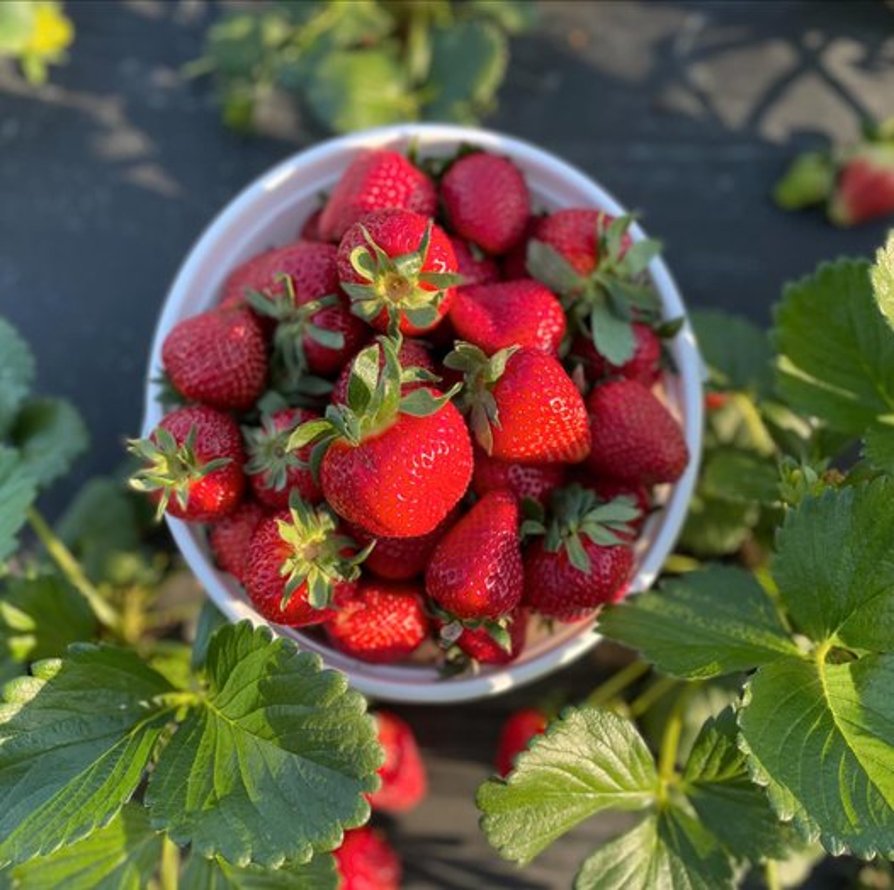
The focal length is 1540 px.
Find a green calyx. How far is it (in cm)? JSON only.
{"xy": [371, 401], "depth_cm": 44.5}
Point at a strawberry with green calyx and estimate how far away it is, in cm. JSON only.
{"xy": [390, 449], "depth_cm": 45.0}
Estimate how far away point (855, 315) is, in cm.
53.8
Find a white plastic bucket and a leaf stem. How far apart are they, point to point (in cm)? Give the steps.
White plastic bucket: at (281, 226), depth ≈ 55.4 cm
Leaf stem: at (72, 569), depth ≈ 59.6 cm
Difference across the image ≈ 15.3 cm
Depth difference = 59.6 - 55.4 = 4.2 cm
Straight-line distance = √(difference across the image² + depth difference²) = √(15.3² + 4.2²) = 15.9 cm
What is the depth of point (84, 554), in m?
0.636
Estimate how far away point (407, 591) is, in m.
0.502
